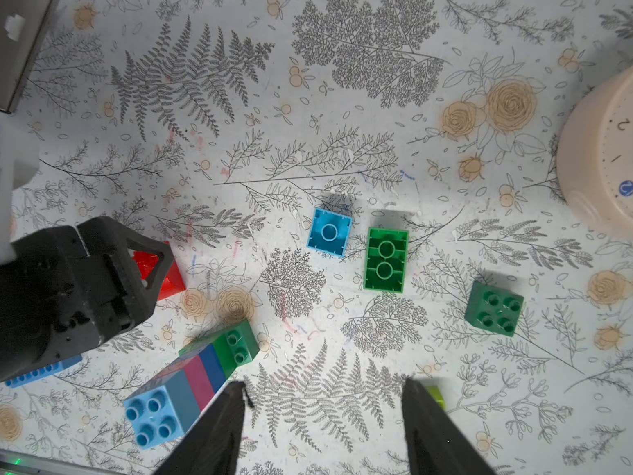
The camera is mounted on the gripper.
| gap fingertips the light blue brick located at column 330, row 232 (millimetres) | 143 |
| the dark green square located at column 494, row 307 lateral displacement relative to the gripper (millimetres; use signs: + is right) | +134 |
| forward reach from the fingertips to the dark green square located at column 494, row 307 (millimetres) | 111 |
